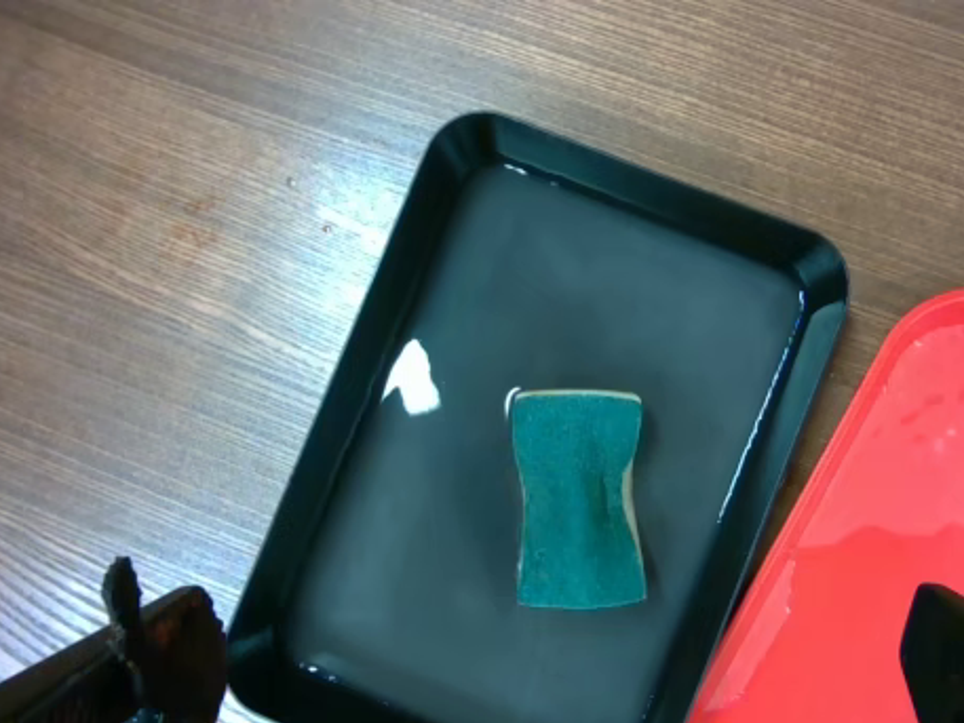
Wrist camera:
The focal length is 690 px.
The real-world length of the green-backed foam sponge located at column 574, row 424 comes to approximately 0.089 meters.
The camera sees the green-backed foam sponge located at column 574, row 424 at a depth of 0.285 meters.
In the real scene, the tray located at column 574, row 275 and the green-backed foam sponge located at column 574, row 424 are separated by 0.076 meters, point to point.
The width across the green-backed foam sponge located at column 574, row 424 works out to 0.045 meters.
